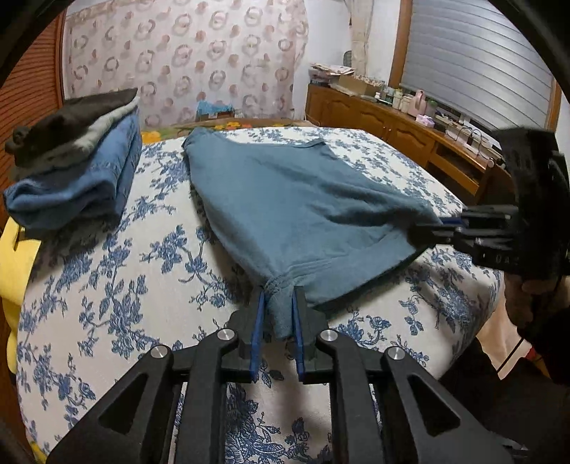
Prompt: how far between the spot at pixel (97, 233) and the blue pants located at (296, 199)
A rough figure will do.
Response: Close to 0.21 m.

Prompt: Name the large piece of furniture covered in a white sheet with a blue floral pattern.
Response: A bed

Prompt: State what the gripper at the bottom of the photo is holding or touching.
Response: A blue-grey garment

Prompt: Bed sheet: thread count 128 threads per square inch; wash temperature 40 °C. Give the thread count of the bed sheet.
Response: The bed sheet's thread count is 128 threads per square inch.

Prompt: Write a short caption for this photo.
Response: Robot grippers handling clothing on a bed

